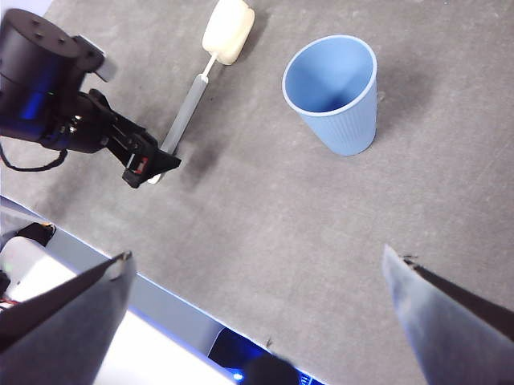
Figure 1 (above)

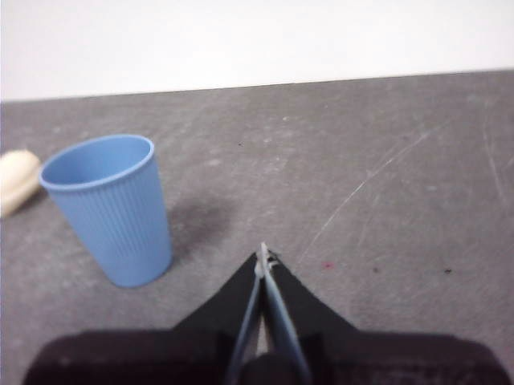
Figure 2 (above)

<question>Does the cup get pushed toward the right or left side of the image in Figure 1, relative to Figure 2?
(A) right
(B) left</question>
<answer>(A)</answer>
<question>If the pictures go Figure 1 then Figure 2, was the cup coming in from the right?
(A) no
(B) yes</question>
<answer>(B)</answer>
